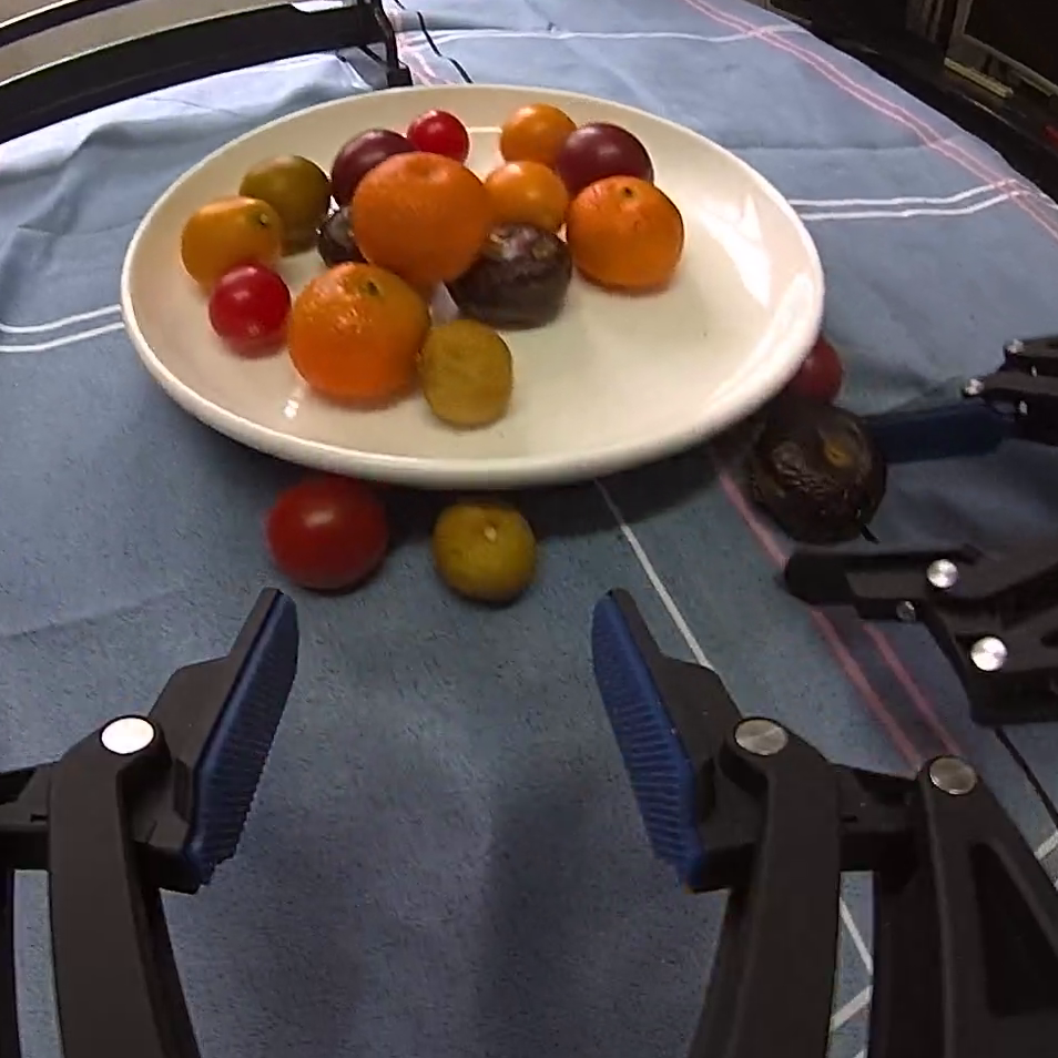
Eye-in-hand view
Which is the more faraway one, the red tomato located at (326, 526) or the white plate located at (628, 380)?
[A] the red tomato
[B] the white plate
[B]
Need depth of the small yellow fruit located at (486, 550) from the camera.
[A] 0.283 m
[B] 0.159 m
[B]
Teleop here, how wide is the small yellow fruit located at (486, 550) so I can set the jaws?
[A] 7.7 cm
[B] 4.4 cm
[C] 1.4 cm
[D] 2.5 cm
[D]
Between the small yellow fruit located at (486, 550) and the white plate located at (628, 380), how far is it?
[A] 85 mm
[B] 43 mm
[A]
